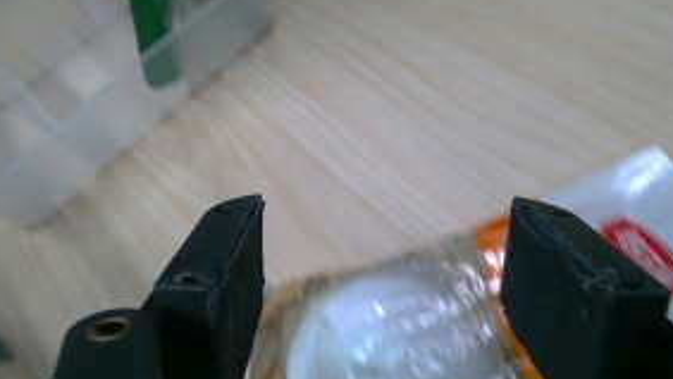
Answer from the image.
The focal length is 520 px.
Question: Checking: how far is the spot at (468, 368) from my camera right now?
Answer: Approximately 190mm

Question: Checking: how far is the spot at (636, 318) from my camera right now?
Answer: Approximately 68mm

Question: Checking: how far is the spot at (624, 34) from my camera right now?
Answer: Approximately 288mm

